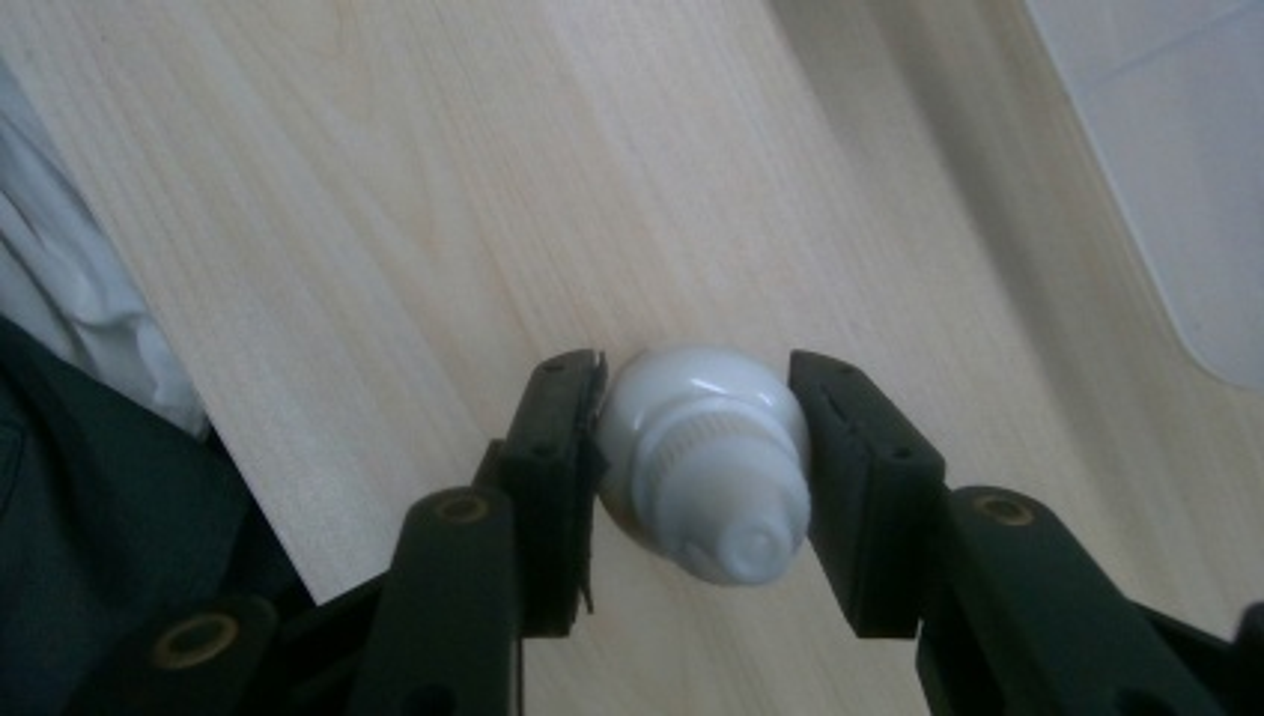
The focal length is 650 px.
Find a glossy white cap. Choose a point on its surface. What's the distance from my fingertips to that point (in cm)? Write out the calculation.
Where the fingertips would meet: pixel (682, 395), depth ≈ 11.2 cm
Glossy white cap: pixel (705, 460), depth ≈ 7.5 cm
Forward = object depth - fingertip depth = 7.5 - 11.2 = -3.7 cm
Right of the fingertips ≈ 0.0 cm
Down from the fingertips ≈ 0.5 cm
Total distance = √(forward² + right² + down²) = √((-3.7)² + 0.0² + 0.5²) = 3.7 cm
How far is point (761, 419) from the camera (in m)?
0.082
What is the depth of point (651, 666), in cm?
15.7
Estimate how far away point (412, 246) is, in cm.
14.6
